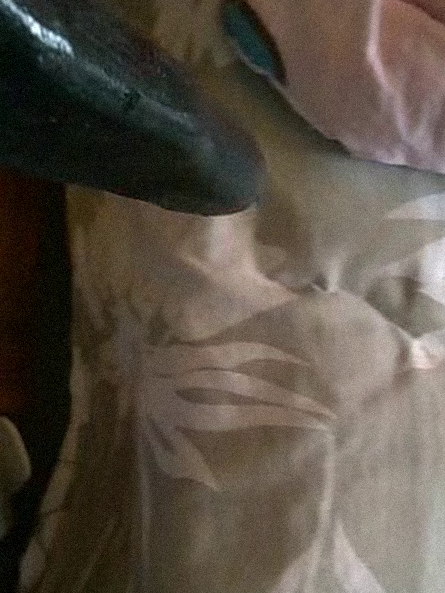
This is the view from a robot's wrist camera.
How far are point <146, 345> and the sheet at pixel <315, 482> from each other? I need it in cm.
It comes to 9.1 cm.
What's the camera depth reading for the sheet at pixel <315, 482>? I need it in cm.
The depth is 22.0 cm.
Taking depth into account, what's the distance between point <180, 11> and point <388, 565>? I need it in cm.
Just about 23.8 cm.
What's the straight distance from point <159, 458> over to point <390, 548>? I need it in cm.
Close to 9.8 cm.
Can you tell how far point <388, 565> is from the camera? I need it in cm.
Looks like 22.4 cm.
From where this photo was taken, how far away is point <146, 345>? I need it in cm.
It's 25.7 cm away.
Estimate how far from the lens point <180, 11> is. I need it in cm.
Roughly 26.1 cm.
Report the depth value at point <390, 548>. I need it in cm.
Around 22.4 cm.
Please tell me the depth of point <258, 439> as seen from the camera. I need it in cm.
Its depth is about 22.3 cm.
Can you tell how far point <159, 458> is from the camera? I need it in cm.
Point <159, 458> sits about 23.9 cm away.
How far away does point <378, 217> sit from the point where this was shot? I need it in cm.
Its depth is about 23.6 cm.
